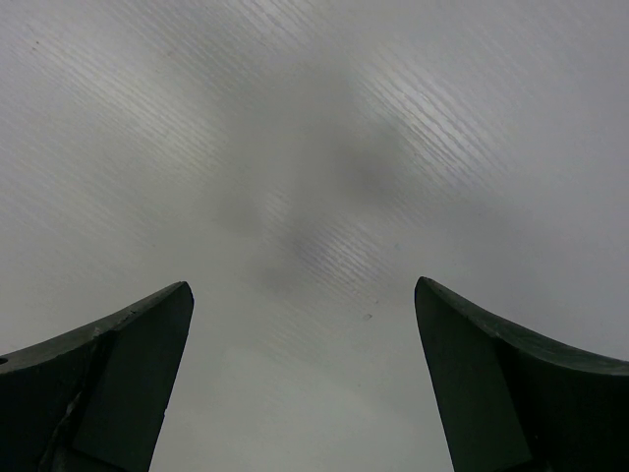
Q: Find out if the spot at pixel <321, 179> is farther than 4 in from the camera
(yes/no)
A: yes
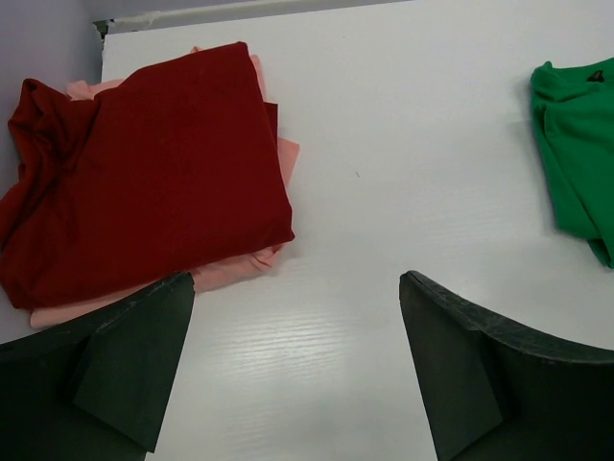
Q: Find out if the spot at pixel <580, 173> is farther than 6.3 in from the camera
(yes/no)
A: yes
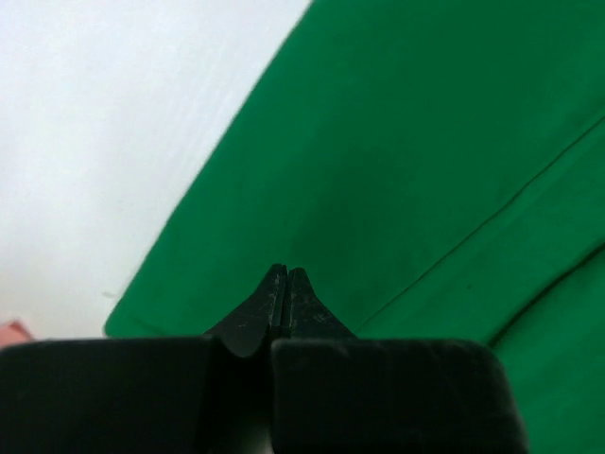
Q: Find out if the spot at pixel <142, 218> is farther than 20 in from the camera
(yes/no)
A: no
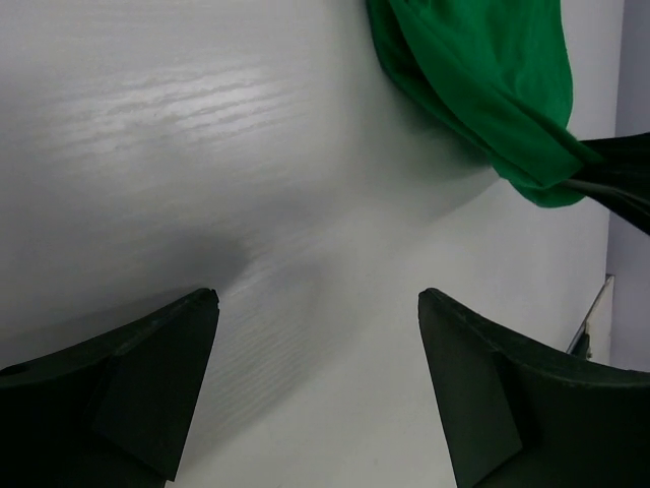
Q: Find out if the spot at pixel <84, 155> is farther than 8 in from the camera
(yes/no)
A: no
